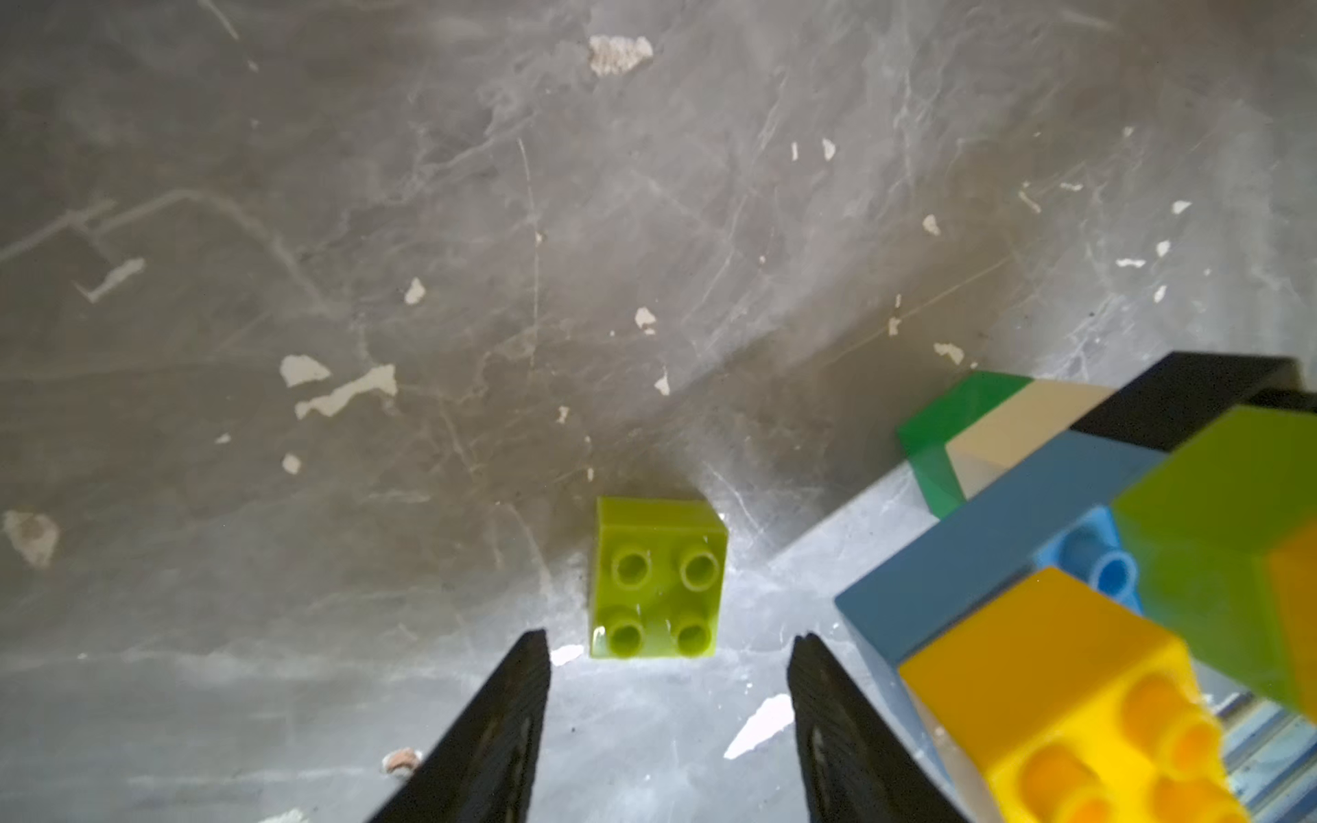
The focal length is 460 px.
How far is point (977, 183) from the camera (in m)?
0.132
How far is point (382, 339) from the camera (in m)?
0.109
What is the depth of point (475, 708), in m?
0.072
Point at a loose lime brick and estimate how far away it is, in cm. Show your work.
Position in the image: (660, 577)
Endpoints: (592, 577), (723, 581)
Size in pixels = √((723 − 592)² + (581 − 577)²) = 131 px
Real size ≈ 3.1 cm
Distance from the camera = focal length × real size ÷ size in pixels = 460 × 3.1 ÷ 131 = 10.9 cm
